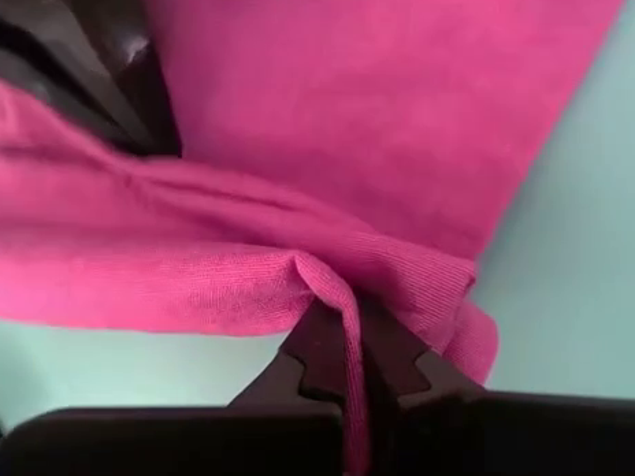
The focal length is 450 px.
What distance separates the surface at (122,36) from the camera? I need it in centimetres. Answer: 13.7 centimetres.
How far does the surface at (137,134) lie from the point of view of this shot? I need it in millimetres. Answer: 148 millimetres.
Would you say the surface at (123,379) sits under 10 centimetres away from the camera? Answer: No.
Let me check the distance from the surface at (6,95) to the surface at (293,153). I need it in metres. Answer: 0.129 metres.
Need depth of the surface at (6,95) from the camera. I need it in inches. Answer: 7.0 inches.
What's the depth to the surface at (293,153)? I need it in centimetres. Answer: 15.4 centimetres.
